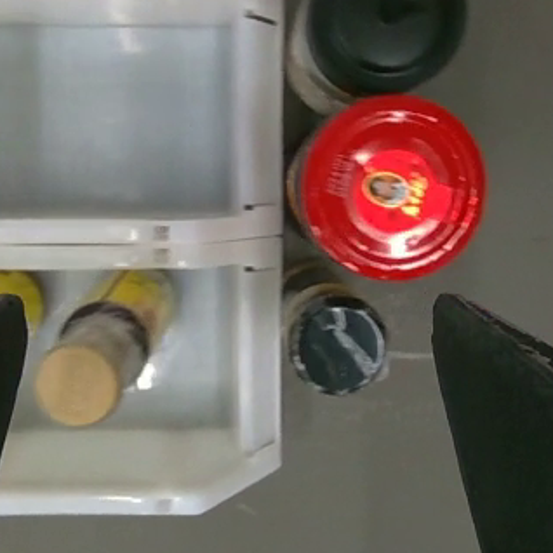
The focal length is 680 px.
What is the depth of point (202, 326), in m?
0.374
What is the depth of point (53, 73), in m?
0.365
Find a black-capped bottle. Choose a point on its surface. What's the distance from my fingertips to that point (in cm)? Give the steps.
Where the fingertips would meet: pixel (228, 308), depth: about 14.9 cm
Black-capped bottle: pixel (336, 336), depth: about 27.0 cm
Ahead = object depth - fingertip depth = 27.0 - 14.9 = 12.1 cm
Right of the fingertips: about 4.0 cm
Down from the fingertips: about 2.8 cm
Total distance = sqrt(ahead^2 + right^2 + down^2) = sqrt(12.1^2 + 4.0^2 + 2.8^2) = 13.0 cm
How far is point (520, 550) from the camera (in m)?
0.104
